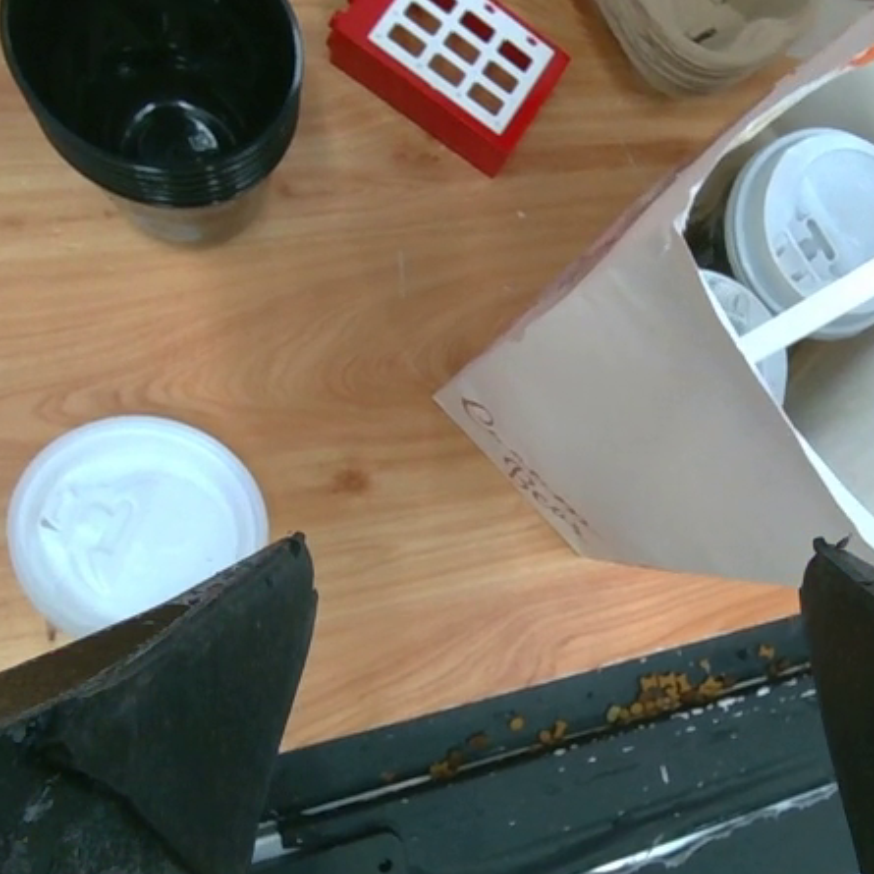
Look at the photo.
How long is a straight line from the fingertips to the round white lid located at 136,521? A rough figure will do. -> about 25 cm
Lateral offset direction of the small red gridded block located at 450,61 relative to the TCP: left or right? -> left
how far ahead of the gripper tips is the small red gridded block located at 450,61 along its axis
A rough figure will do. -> about 31 cm
